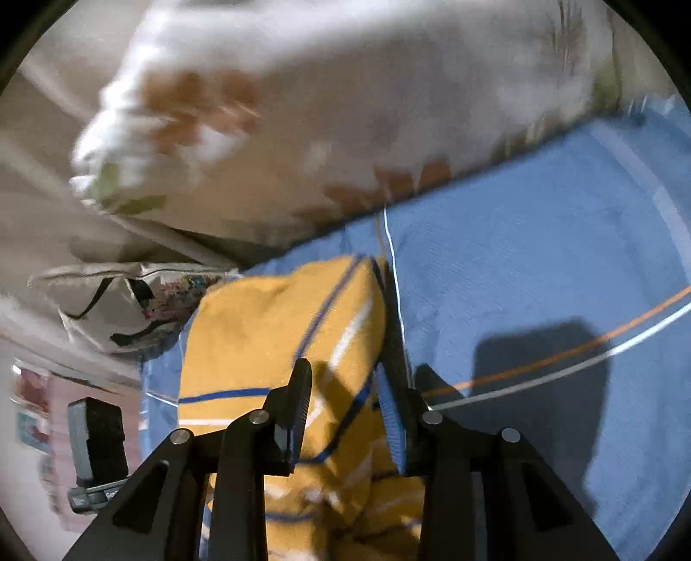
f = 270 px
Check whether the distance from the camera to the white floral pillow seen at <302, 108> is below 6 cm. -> no
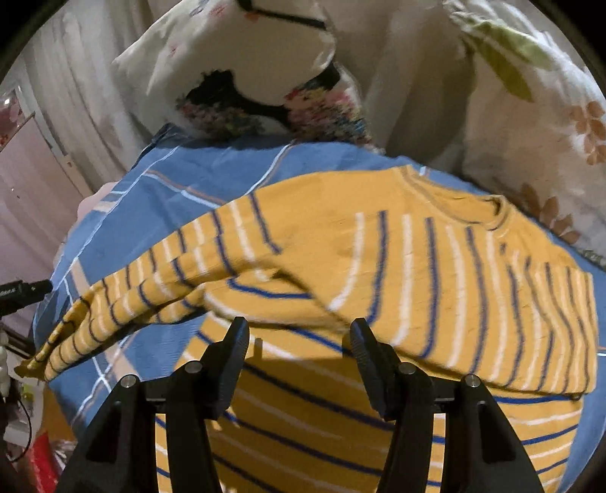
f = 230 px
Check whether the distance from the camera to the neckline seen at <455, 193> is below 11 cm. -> no
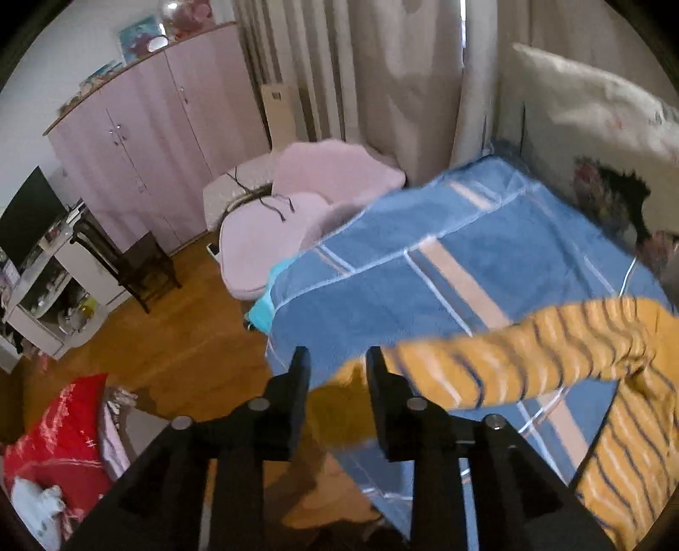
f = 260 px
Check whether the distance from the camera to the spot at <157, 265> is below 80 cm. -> no
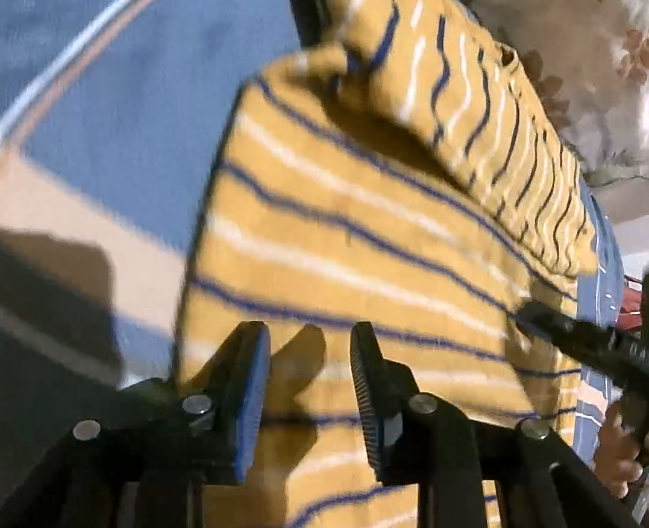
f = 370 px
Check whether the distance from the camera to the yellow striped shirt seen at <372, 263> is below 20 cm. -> yes
